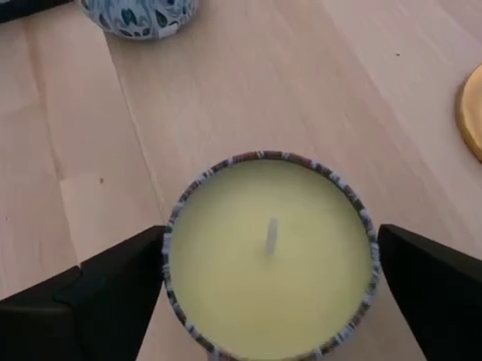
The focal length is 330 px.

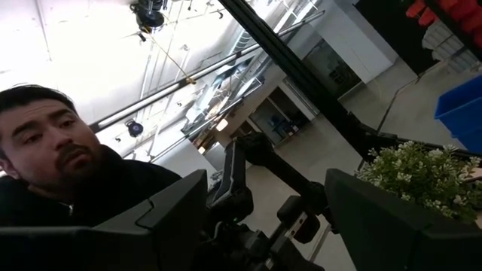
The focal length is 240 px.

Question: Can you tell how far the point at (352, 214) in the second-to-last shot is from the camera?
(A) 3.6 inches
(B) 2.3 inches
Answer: A

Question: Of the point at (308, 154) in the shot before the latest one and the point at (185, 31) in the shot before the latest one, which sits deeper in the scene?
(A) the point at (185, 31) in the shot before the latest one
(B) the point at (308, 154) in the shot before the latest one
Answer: A

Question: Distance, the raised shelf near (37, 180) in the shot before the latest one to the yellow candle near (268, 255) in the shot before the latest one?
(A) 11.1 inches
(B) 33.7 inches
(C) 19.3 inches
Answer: A

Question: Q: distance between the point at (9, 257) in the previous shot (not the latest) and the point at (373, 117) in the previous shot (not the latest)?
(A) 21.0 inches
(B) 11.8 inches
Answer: B

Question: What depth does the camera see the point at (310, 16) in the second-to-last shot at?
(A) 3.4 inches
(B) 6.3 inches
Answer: B

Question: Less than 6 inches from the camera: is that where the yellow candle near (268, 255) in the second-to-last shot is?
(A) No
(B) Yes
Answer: B

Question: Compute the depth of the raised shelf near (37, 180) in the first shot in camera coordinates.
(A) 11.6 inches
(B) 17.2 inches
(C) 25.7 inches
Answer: A

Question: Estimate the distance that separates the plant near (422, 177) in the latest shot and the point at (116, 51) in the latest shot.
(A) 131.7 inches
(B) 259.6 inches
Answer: A

